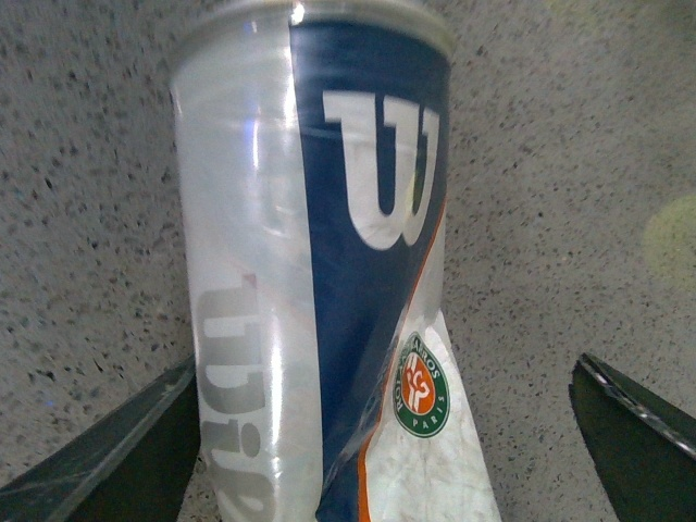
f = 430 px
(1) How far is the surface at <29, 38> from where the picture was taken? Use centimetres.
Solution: 12.2cm or so.
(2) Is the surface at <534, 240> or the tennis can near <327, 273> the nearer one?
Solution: The tennis can near <327, 273>, by the look of it.
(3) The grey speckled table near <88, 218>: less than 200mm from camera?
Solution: yes
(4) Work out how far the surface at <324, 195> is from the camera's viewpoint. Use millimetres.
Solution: It's roughly 74mm from the lens.
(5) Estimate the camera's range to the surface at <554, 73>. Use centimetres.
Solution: The depth is 20.8cm.
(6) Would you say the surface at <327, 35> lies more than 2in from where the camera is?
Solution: yes
